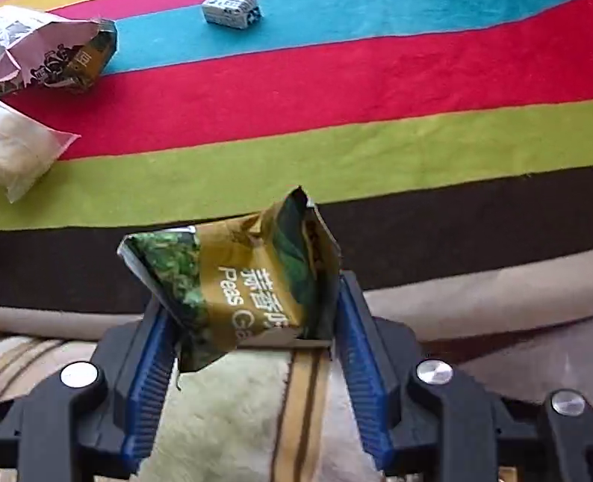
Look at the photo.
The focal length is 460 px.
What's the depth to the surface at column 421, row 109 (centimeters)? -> 22.3 centimeters.
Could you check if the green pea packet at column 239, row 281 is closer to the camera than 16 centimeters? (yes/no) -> Yes.
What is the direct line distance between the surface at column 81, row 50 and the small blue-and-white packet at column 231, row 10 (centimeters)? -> 9.7 centimeters.
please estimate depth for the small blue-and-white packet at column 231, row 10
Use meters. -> 0.257 meters.
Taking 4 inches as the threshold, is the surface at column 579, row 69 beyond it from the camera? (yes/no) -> Yes.
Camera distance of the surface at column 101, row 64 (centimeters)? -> 25.0 centimeters.
